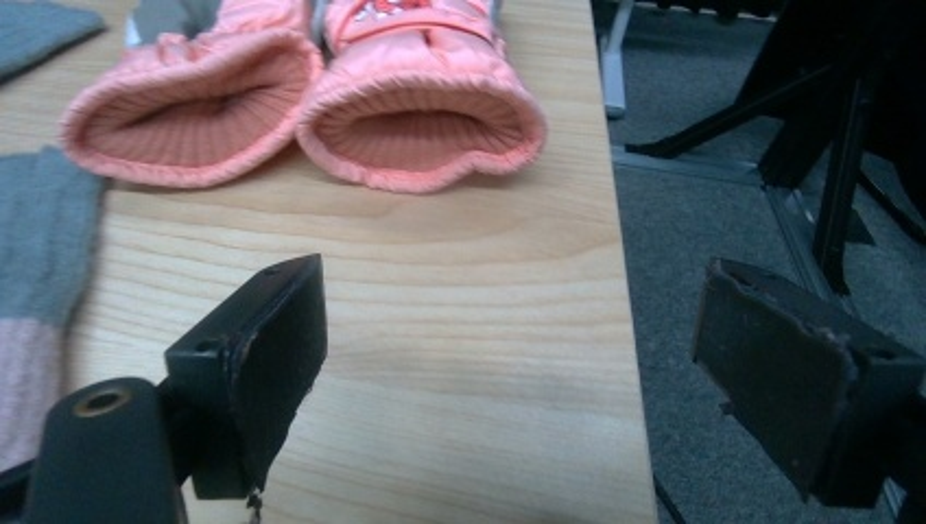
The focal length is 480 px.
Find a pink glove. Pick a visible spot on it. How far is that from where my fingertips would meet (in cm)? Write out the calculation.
Where the fingertips would meet: pixel (499, 289), depth ≈ 11.2 cm
Pink glove: pixel (422, 114), depth ≈ 19.9 cm
Ahead = object depth - fingertip depth = 19.9 - 11.2 = 8.7 cm
Right of the fingertips ≈ -2.5 cm
Down from the fingertips ≈ -6.8 cm
Total distance = √(ahead² + right² + down²) = √(8.7² + (-2.5)² + (-6.8)²) = 11.3 cm
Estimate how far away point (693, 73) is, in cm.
155.4
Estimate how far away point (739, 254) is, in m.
1.052
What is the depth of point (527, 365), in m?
0.156
